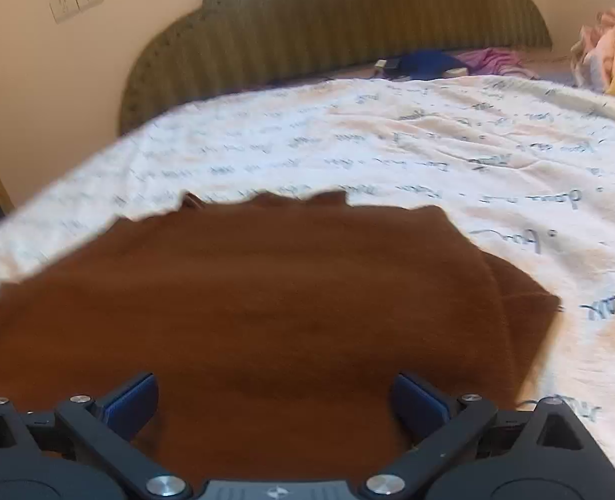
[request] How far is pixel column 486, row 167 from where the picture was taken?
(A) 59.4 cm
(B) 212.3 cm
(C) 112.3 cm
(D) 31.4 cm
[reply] (D) 31.4 cm
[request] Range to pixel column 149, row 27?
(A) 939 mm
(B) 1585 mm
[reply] (A) 939 mm
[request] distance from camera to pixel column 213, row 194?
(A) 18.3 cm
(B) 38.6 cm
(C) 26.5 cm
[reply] (B) 38.6 cm
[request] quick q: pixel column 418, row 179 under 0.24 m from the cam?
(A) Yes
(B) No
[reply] (B) No
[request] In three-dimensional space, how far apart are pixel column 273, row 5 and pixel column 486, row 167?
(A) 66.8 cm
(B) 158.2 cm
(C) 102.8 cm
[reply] (C) 102.8 cm
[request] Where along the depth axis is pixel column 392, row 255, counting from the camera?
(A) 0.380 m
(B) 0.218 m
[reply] (B) 0.218 m
